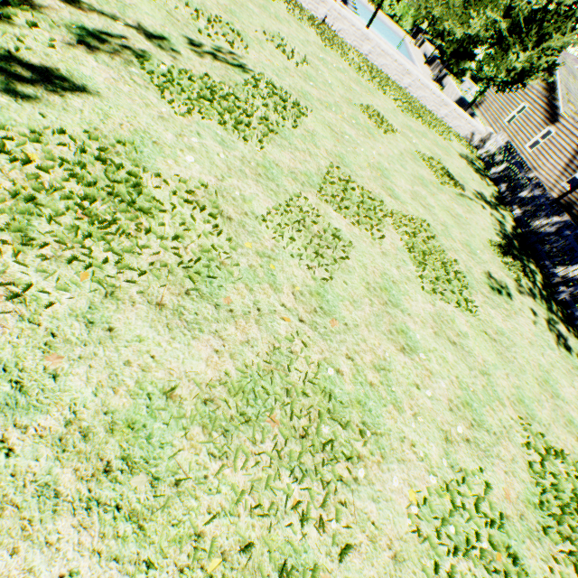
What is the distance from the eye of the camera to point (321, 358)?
10.6 ft

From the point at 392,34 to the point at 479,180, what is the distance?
1193 inches

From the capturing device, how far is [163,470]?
2029 millimetres

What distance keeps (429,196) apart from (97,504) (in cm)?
882

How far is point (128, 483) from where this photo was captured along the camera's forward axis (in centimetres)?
191

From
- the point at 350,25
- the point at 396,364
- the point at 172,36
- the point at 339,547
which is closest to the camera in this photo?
the point at 339,547

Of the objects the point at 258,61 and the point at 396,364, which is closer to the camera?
the point at 396,364

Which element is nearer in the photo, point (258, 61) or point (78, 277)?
point (78, 277)

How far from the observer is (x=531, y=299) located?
299 inches

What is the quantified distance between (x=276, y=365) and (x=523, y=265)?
9.54 metres

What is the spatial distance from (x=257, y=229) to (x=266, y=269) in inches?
25.0

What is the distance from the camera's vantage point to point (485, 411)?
416 cm

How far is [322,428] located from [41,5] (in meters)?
6.65

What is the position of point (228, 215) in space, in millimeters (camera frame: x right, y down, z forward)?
(-777, -938, 3684)

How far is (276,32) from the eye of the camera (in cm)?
900

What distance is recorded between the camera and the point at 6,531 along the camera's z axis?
157cm

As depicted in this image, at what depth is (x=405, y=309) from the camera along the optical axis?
453cm

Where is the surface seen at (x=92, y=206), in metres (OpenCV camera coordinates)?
(-1.88, -0.79, 2.77)

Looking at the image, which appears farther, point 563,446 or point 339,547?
point 563,446

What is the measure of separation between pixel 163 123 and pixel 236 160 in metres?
1.08

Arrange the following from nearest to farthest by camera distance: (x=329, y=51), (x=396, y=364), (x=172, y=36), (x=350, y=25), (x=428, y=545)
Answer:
(x=428, y=545) < (x=396, y=364) < (x=172, y=36) < (x=329, y=51) < (x=350, y=25)

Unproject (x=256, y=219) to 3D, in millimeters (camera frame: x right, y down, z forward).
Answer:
(-444, -930, 3891)

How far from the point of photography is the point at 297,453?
2.54 metres
